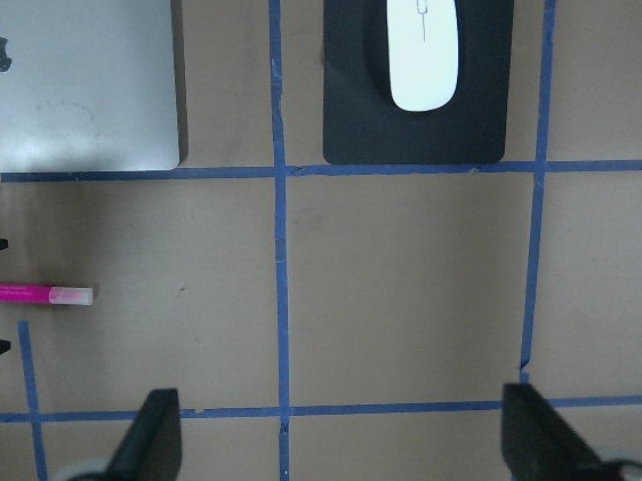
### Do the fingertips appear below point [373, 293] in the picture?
Yes.

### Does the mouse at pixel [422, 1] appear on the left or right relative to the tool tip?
Right, that's it.

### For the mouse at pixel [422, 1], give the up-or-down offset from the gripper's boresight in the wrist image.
Roughly 19.4 cm up.

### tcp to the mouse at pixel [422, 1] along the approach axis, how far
30.0 cm more.

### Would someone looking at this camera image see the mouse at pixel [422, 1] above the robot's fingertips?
Yes.

